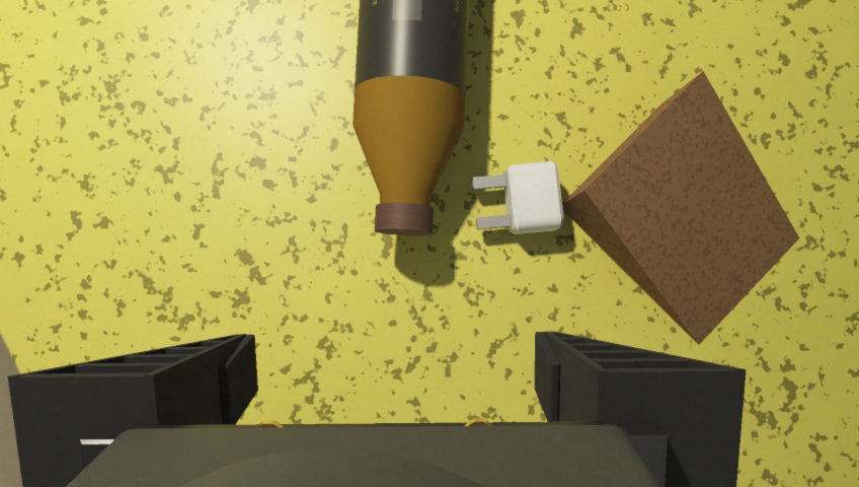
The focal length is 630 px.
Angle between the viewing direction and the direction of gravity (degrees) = 6 deg
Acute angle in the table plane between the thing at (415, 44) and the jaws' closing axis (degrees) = 87 deg
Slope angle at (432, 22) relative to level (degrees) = 19 deg
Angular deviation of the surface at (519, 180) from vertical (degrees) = 88 deg
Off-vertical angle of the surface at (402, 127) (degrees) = 65 deg
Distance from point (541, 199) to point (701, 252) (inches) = 3.6 inches
